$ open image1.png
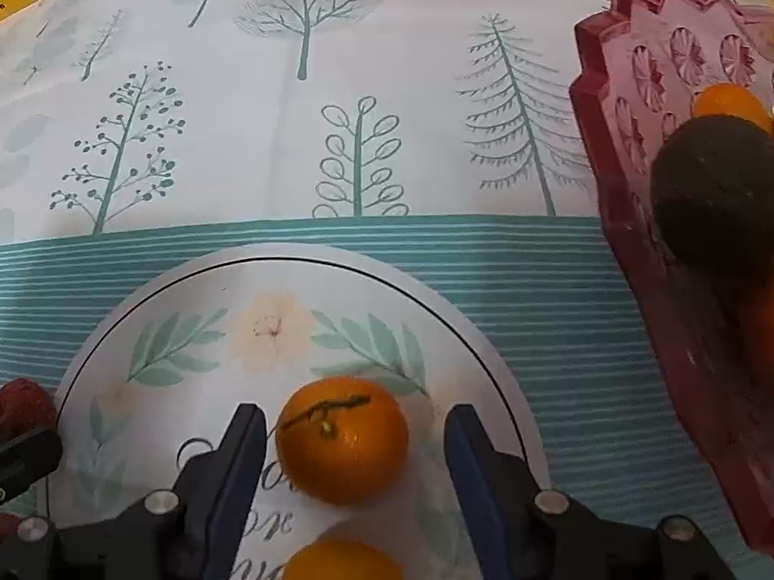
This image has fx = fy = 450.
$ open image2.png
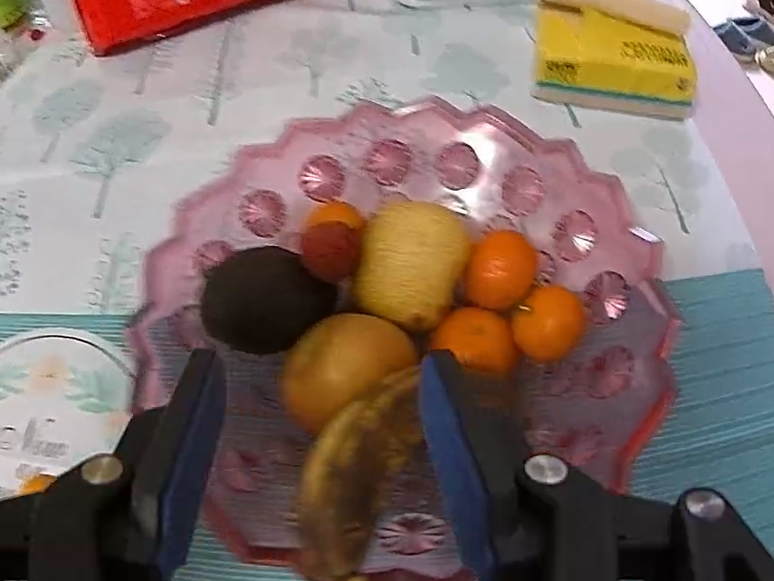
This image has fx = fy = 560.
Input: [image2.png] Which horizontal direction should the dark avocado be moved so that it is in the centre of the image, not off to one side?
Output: right
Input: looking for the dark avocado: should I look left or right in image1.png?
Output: right
